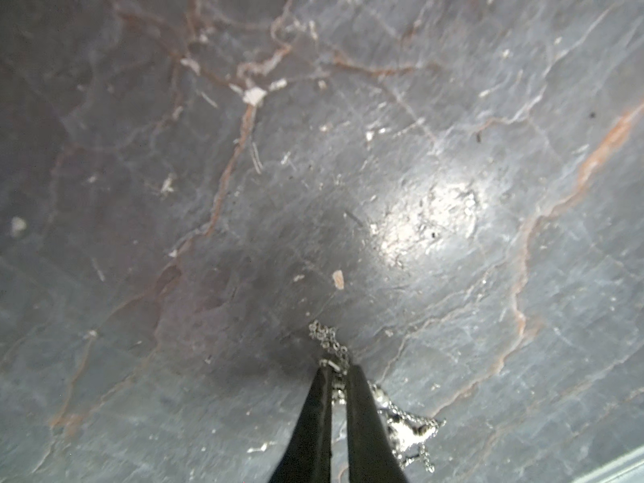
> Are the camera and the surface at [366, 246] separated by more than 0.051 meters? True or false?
True.
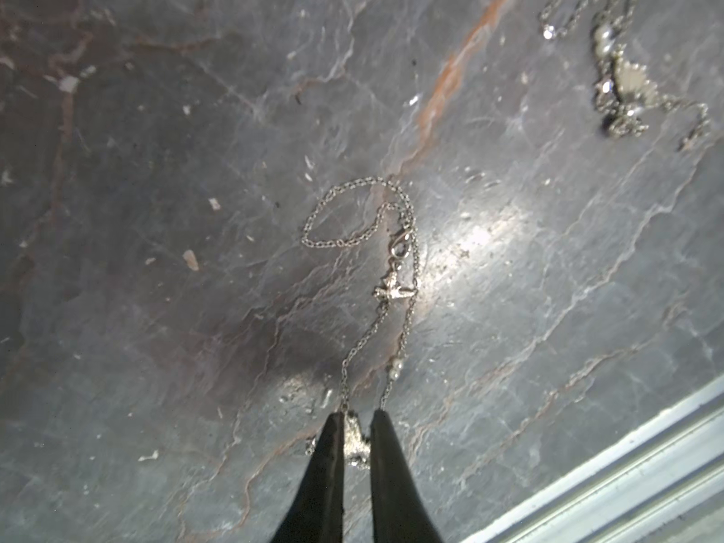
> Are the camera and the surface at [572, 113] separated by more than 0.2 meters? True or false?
False.
